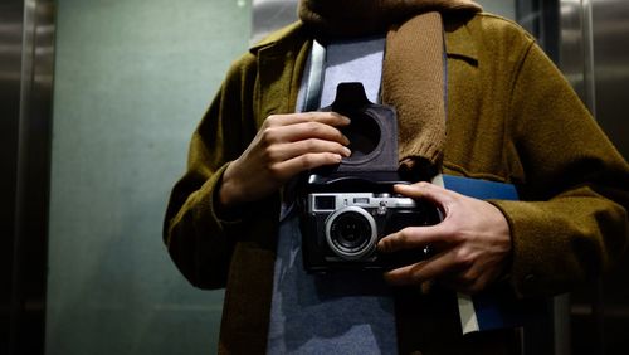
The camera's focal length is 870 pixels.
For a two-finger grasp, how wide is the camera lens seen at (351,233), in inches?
2.1 inches
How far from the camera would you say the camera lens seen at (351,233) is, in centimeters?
92.2 centimeters
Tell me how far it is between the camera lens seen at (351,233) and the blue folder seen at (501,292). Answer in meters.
0.177 meters
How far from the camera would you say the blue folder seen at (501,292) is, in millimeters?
942 millimeters
